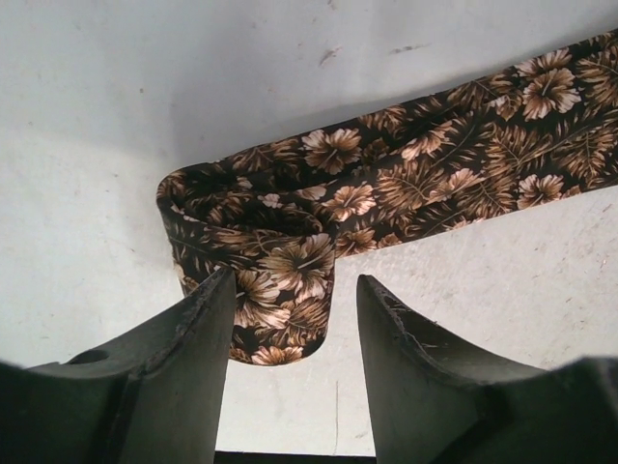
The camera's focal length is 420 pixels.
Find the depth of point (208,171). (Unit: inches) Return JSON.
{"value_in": 6.5}

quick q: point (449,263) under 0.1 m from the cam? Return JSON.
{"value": false}

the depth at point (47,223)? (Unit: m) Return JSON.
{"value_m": 0.175}

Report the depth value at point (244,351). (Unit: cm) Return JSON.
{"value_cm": 15.9}

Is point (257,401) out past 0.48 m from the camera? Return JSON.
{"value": false}

